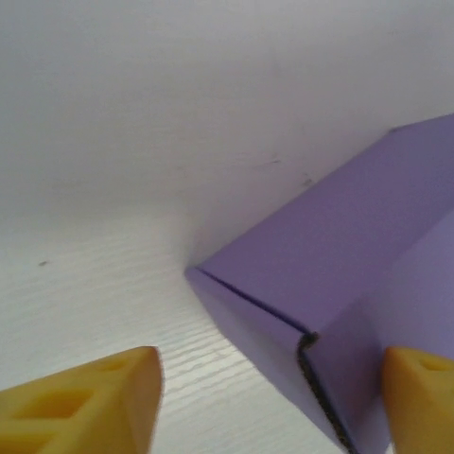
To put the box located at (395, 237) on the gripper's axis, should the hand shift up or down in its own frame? Up.
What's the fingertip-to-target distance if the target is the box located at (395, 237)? 4.6 cm.
